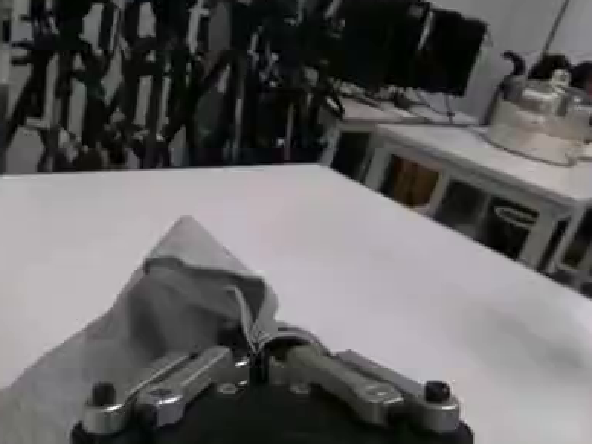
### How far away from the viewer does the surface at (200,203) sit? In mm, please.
approx. 619 mm

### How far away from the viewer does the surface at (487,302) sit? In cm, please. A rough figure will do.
approx. 61 cm

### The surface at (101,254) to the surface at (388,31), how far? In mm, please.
approx. 1522 mm

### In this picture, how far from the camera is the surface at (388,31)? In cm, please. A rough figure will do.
approx. 173 cm

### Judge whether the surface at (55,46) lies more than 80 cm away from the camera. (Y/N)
Y

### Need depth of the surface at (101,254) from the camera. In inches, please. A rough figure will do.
approx. 18 in

